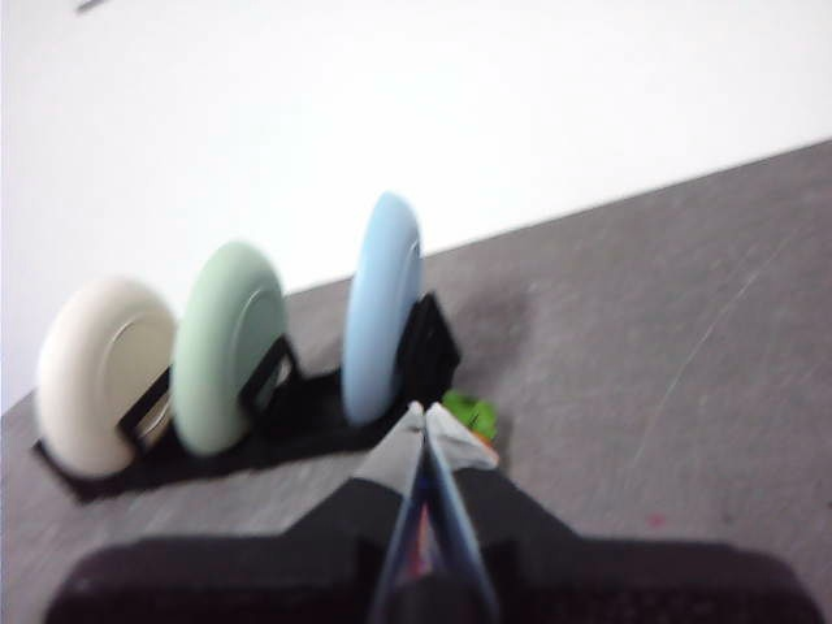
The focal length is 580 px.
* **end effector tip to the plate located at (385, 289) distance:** 27.0cm
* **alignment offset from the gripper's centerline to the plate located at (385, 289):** left by 2.7cm, down by 5.9cm
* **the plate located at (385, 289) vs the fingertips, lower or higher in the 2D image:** higher
